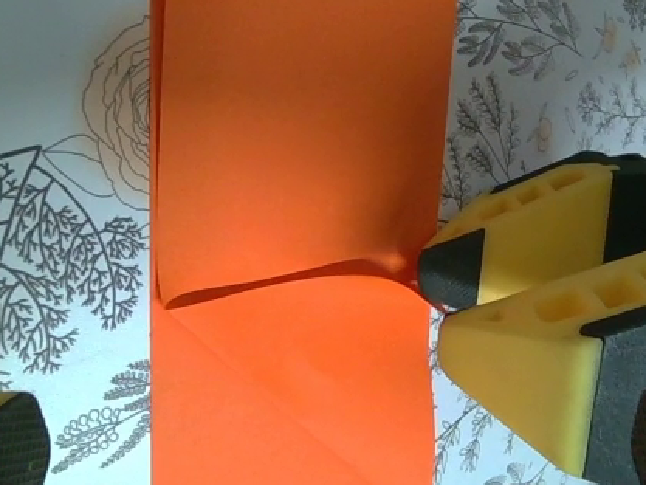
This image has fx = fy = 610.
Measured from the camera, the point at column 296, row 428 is 17 centimetres away.
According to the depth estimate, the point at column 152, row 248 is 13 centimetres from the camera.
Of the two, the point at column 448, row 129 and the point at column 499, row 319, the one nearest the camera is the point at column 499, row 319.
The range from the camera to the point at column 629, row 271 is 13 centimetres.
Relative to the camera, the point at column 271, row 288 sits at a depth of 15 centimetres.
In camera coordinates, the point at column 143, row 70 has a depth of 12 centimetres.
